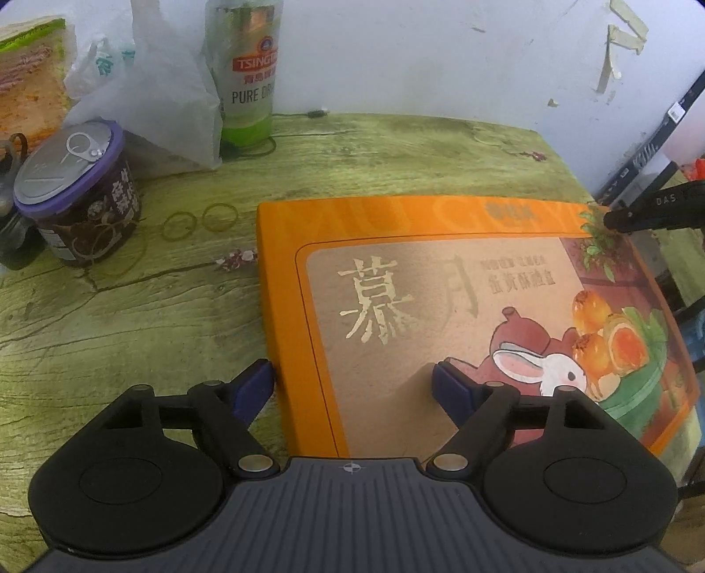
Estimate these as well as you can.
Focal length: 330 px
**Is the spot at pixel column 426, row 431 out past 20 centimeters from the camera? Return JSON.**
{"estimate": false}

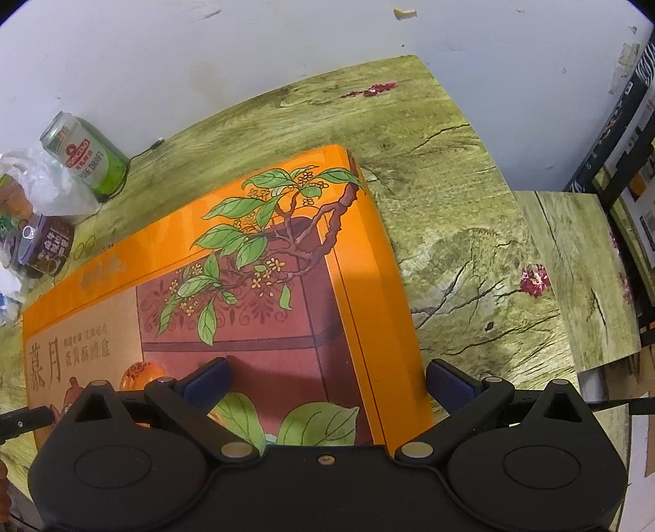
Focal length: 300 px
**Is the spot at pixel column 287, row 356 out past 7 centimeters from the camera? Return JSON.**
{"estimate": true}

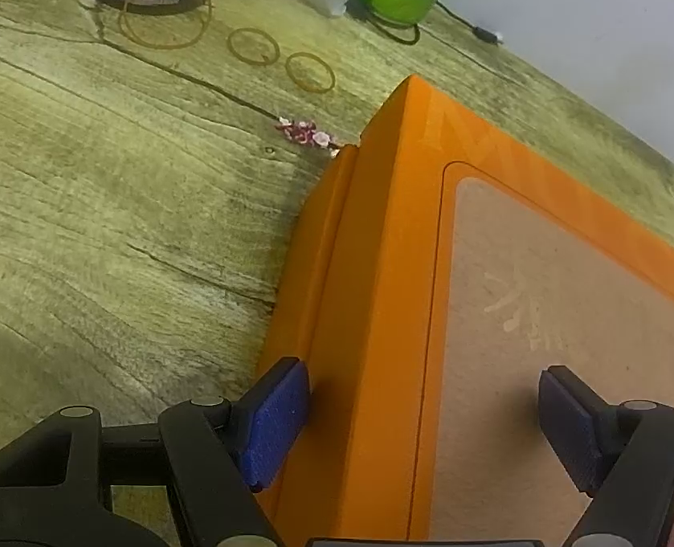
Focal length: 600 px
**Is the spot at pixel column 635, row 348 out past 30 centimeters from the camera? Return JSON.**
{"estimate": false}

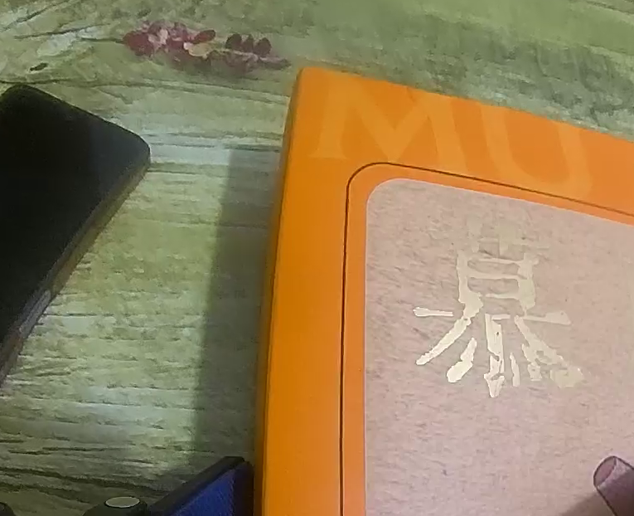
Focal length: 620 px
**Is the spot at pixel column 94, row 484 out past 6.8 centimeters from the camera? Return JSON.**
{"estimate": true}

